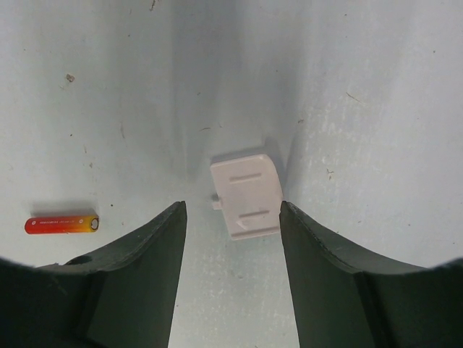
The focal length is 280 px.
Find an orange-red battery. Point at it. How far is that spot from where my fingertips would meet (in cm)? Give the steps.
Where the fingertips would meet: pixel (232, 208), depth: about 14.9 cm
Orange-red battery: pixel (52, 225), depth: about 17.0 cm
Ahead = object depth - fingertip depth = 17.0 - 14.9 = 2.1 cm
Right of the fingertips: about -10.9 cm
Down from the fingertips: about 1.3 cm
Total distance = sqrt(ahead^2 + right^2 + down^2) = sqrt(2.1^2 + (-10.9)^2 + 1.3^2) = 11.2 cm
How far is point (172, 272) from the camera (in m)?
0.12
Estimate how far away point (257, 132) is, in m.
0.15
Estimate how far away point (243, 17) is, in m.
0.13
